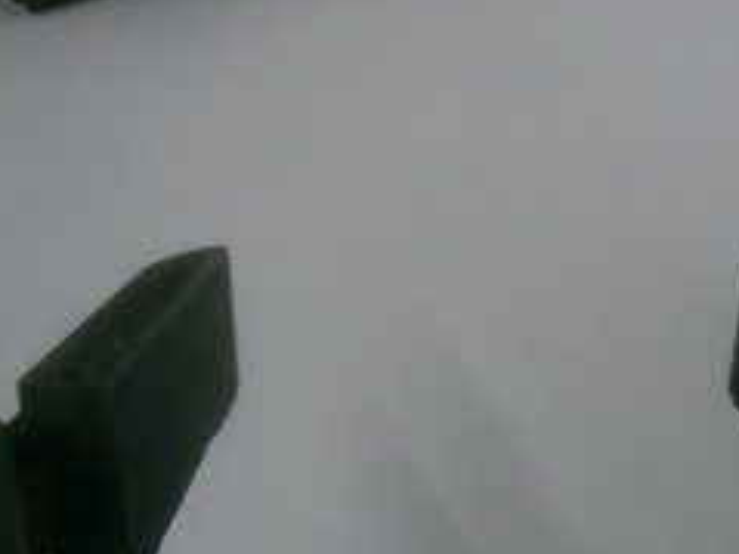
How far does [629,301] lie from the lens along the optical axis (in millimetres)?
216

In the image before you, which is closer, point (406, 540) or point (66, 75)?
point (406, 540)

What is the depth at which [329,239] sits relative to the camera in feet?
0.790

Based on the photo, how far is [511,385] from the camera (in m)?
0.202

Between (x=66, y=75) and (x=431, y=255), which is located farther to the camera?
(x=66, y=75)

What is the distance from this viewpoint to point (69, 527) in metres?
0.071

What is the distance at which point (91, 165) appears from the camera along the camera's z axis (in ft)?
0.888

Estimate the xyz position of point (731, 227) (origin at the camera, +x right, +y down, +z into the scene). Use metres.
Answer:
(0.131, -0.018, 0.233)

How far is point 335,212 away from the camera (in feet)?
0.814

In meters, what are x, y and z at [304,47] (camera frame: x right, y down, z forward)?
(-0.030, -0.107, 0.311)

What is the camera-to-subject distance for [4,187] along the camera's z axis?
26.6cm

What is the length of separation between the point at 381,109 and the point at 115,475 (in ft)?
0.764

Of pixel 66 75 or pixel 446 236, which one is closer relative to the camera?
pixel 446 236

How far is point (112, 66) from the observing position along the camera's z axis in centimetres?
31.0

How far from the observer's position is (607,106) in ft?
0.905

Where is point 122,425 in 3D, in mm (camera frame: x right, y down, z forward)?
(-24, 15, 70)

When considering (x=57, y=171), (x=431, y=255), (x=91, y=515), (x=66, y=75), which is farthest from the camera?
(x=66, y=75)

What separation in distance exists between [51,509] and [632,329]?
182mm

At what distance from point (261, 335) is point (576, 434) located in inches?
3.98

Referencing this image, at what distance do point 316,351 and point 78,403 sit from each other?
0.147 m

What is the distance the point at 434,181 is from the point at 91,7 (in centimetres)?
20.9

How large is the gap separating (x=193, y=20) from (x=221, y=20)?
0.045ft

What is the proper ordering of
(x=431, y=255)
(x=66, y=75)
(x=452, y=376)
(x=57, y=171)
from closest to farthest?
1. (x=452, y=376)
2. (x=431, y=255)
3. (x=57, y=171)
4. (x=66, y=75)
